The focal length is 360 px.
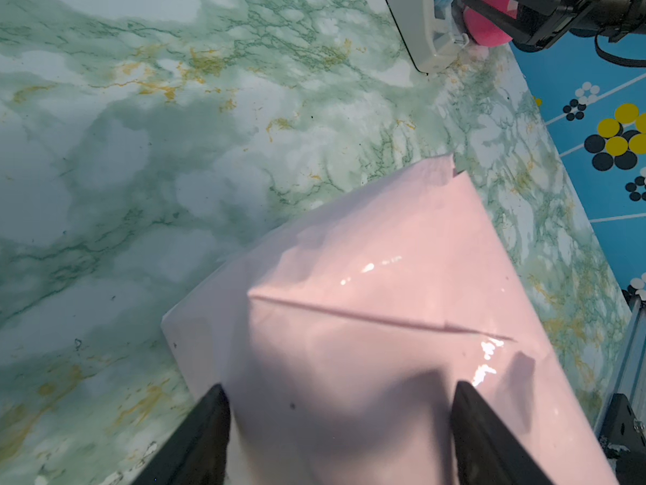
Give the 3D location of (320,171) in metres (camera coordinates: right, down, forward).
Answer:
(-0.001, -0.049, 0.257)

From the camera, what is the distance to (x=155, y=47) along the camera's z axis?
20.5 centimetres

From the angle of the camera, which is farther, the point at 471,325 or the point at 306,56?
the point at 306,56

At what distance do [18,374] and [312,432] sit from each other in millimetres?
134

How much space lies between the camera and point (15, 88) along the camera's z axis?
0.165 m

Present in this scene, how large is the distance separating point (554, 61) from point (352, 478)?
0.663 metres

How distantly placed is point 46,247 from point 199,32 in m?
0.147

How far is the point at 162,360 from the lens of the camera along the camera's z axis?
0.590 feet

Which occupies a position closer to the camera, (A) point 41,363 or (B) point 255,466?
(B) point 255,466

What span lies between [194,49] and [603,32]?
1.159 ft

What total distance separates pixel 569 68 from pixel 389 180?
0.611 metres

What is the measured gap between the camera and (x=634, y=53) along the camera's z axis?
1.540 ft

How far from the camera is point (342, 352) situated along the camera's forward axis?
3.26 inches

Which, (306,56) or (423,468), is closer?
(423,468)

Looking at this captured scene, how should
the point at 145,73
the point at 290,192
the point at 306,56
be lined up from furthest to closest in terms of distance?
the point at 306,56 > the point at 290,192 > the point at 145,73

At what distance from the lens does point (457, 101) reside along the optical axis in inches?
15.37

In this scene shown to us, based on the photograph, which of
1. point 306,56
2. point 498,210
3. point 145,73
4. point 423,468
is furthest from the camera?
point 498,210

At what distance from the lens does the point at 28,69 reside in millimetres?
169

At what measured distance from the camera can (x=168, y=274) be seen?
18.8 cm

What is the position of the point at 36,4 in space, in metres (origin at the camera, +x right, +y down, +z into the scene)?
(-0.144, -0.112, 0.175)

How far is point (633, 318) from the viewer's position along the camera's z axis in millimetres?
530

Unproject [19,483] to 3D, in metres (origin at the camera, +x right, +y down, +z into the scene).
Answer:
(-0.109, 0.079, 0.148)

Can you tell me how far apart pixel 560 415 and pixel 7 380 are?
19.5 cm
